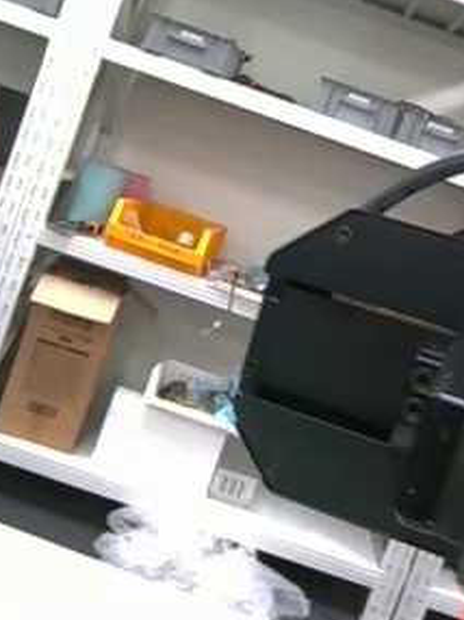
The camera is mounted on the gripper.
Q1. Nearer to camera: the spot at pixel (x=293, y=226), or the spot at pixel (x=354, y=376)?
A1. the spot at pixel (x=354, y=376)

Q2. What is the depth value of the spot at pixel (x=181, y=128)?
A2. approx. 2.58 m

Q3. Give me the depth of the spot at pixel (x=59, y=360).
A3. approx. 2.30 m

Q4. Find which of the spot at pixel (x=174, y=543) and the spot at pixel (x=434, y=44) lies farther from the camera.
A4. the spot at pixel (x=434, y=44)

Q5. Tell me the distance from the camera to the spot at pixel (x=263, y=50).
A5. approx. 2.52 m

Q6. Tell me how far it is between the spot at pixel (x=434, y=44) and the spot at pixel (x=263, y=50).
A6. approx. 0.52 m

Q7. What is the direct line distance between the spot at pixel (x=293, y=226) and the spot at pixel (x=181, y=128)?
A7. approx. 0.45 m

